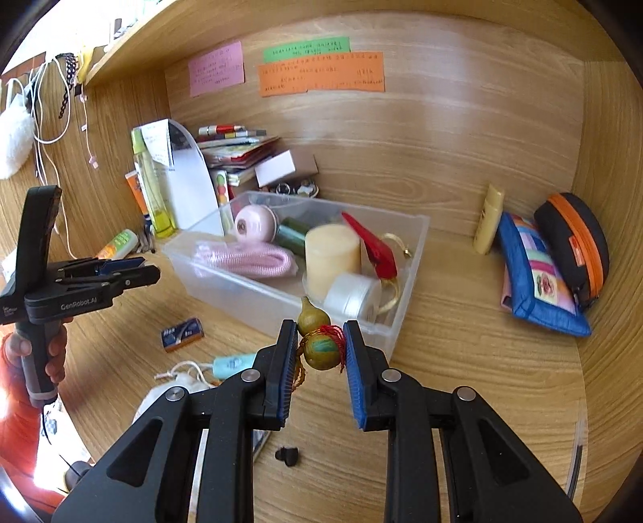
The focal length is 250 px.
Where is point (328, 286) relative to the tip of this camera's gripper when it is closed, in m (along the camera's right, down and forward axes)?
(0.010, -0.018, 0.110)

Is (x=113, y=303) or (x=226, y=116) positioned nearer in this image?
(x=113, y=303)

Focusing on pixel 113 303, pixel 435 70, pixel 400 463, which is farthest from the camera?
pixel 113 303

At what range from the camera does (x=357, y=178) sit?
381 mm

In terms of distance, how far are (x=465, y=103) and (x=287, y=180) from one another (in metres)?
0.294

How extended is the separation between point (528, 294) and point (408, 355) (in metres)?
0.138

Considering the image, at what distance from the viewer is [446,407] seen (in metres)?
0.065

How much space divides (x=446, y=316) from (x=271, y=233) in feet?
0.777

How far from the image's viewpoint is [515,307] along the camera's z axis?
0.186 metres

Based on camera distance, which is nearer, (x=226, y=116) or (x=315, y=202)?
(x=315, y=202)

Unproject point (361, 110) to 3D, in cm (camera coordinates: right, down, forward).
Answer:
(6.6, -23.1, 31.1)

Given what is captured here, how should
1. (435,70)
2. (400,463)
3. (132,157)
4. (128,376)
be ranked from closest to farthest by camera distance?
(400,463) < (128,376) < (435,70) < (132,157)

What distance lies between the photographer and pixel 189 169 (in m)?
0.340

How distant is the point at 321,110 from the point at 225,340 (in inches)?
13.71

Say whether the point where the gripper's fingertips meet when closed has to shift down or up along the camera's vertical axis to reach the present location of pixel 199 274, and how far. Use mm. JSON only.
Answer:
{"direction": "up", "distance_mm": 30}

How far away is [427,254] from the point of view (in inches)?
12.85

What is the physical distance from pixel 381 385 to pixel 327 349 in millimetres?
37

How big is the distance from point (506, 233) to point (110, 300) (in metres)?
0.439

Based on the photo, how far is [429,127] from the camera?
286 mm

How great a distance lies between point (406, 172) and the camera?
0.342 m

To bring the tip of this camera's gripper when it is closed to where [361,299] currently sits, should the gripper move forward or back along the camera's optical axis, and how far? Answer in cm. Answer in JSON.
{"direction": "forward", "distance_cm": 5.0}

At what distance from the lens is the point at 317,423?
0.551ft

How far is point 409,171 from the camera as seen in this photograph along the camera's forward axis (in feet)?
1.114

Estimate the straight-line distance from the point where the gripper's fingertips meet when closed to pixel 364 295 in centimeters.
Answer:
6.3

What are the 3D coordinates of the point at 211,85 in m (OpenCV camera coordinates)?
(-0.207, -0.354, 0.356)

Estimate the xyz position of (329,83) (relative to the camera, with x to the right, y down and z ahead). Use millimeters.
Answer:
(18, -276, 300)

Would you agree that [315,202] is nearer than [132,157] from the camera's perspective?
Yes
